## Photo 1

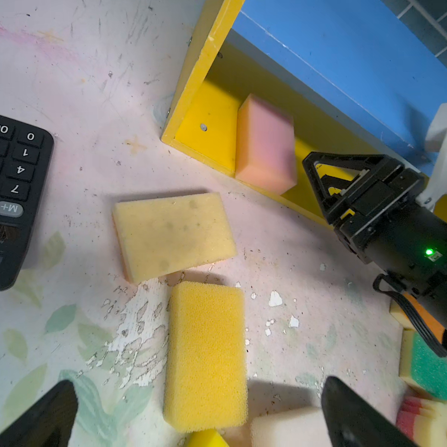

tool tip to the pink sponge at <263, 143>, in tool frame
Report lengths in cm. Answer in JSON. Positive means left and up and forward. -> {"left_cm": -8.4, "up_cm": 5.4, "forward_cm": 25.3}
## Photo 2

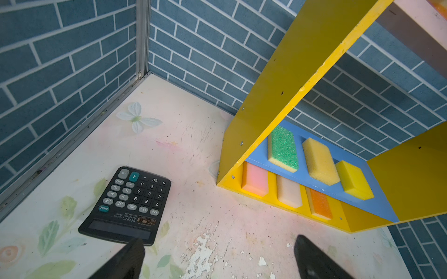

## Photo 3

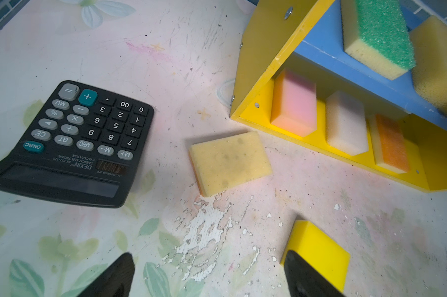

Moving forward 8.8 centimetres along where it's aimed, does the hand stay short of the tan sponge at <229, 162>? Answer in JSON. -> {"estimate": true}
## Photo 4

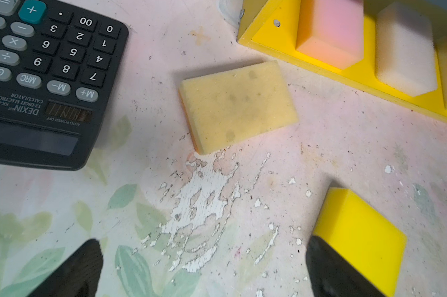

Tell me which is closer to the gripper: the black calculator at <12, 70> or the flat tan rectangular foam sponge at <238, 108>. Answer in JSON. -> {"estimate": "flat tan rectangular foam sponge"}
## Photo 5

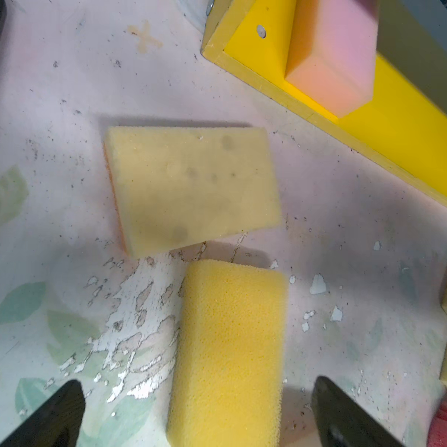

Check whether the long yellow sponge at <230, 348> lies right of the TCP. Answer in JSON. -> {"estimate": true}
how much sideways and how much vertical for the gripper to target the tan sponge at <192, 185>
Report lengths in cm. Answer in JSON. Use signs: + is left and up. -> {"left_cm": 0.0, "up_cm": 4.8}
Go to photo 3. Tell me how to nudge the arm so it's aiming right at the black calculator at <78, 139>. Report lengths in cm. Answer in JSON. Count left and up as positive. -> {"left_cm": 14.6, "up_cm": 2.4}
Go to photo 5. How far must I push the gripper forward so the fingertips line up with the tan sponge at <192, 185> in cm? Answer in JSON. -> {"estimate_cm": 9.4}
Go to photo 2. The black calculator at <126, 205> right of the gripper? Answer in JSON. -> {"estimate": false}
